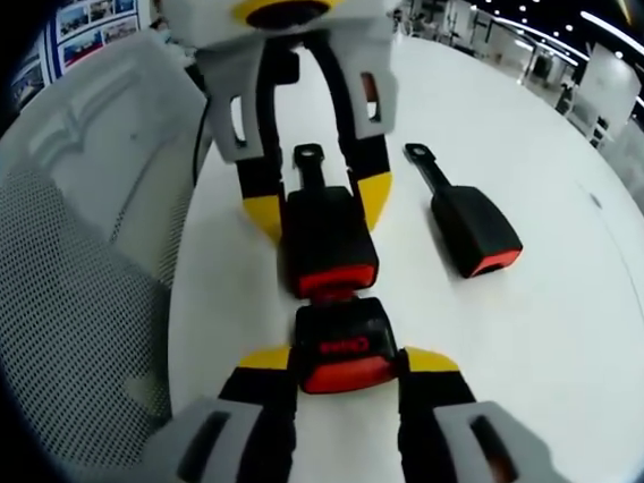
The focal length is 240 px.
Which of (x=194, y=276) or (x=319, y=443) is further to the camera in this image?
(x=194, y=276)

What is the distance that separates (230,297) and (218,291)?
0.033 feet

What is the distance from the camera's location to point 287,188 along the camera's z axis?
191 mm

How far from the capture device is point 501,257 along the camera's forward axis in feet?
0.41

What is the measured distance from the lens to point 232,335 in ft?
0.42

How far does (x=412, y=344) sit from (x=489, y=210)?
11.2cm

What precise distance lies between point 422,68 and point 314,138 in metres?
0.48

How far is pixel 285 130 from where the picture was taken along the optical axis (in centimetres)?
24.6

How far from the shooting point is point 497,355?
11.1 centimetres

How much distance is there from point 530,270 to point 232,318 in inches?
8.99

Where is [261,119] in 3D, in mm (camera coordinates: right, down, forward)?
(-30, -59, 103)

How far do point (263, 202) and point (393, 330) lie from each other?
10.4 centimetres

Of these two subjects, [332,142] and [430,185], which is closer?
[430,185]

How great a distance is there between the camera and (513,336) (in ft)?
0.38

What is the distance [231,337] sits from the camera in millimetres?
126

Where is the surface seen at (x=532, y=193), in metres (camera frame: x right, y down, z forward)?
(0.245, -0.058, 0.197)

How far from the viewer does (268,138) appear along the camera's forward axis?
11.1 cm

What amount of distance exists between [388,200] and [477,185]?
4.13 inches

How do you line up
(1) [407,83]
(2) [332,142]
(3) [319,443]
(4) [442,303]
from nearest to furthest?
(3) [319,443] < (4) [442,303] < (2) [332,142] < (1) [407,83]

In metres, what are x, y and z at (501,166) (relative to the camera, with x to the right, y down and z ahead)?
(0.217, -0.094, 0.222)

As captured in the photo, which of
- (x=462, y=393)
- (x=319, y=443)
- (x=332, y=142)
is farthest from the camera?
(x=332, y=142)

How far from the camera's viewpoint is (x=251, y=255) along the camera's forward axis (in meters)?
0.16

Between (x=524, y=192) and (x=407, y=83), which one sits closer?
(x=524, y=192)
